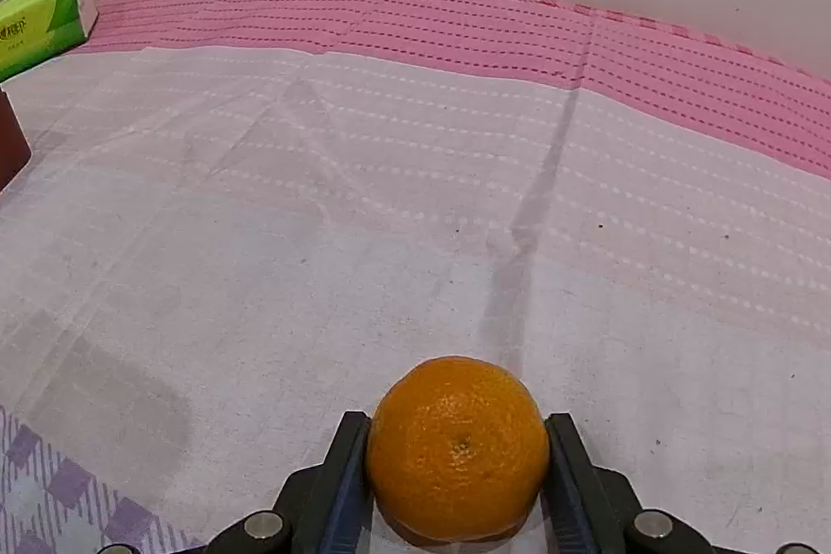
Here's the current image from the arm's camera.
**Question:** To pick up the orange located at <456, 450>, how wide is it across? In inches, please. Reply in plain English.
**Answer:** Something like 1.5 inches.

**Question:** Tell me which of the orange located at <456, 450> and the pink strip located at <706, 85> is more distant from the lens. Reply in plain English.
**Answer:** The pink strip is more distant.

**Question:** What's the distance between the orange located at <456, 450> and the pink strip located at <706, 85>? In inches, please. Reply in plain English.
**Answer:** Looks like 10.9 inches.

